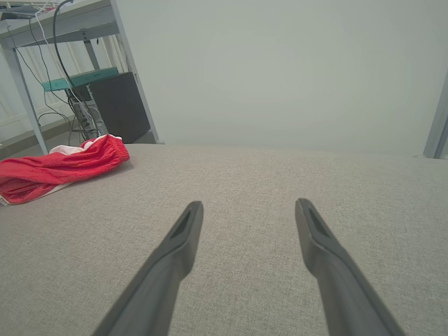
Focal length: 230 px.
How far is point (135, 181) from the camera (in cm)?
40.1
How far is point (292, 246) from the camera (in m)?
0.242
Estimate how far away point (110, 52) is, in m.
2.460
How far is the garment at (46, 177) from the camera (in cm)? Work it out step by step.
Real span ≈ 6.7 cm
Edges: (41, 156), (50, 193)
Apparent span = √((50 − 41)² + (193 − 156)²) = 38 px
Distance from the camera = focal length × real span / apparent span = 230 × 6.7 / 38 = 40.6 cm
